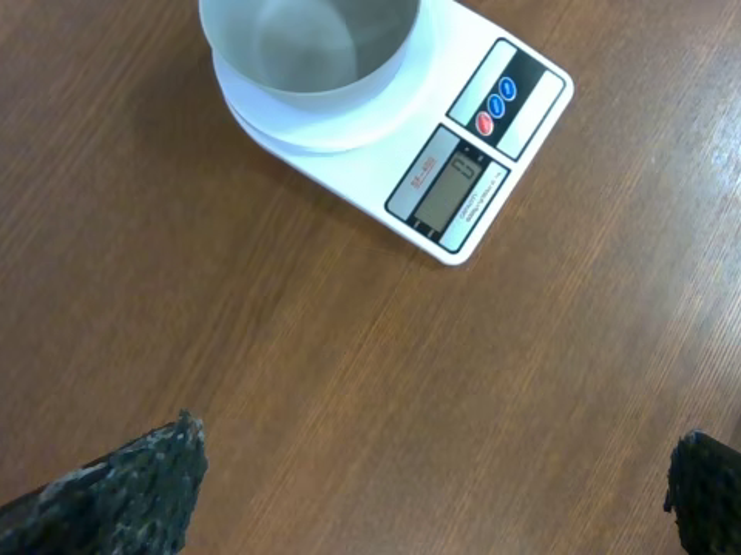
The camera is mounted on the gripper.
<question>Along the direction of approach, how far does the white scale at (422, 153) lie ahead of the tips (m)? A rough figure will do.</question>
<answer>0.25m.</answer>
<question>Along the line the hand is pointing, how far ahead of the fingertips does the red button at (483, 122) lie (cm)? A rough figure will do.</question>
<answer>27cm.</answer>
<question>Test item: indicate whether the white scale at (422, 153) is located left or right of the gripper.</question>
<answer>Left.</answer>
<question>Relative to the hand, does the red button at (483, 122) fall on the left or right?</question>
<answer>Right.</answer>
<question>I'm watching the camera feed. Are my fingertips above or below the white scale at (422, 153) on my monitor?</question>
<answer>Below.</answer>
